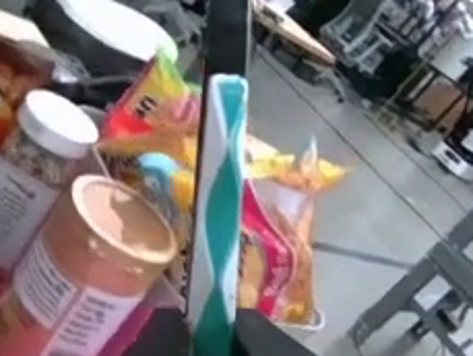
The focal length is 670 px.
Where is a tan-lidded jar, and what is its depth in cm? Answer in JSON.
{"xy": [102, 251], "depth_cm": 29.6}
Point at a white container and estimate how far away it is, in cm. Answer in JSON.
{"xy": [34, 168], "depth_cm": 36.9}
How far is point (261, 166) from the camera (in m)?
0.380
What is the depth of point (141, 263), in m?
0.301
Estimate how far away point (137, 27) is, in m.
1.974
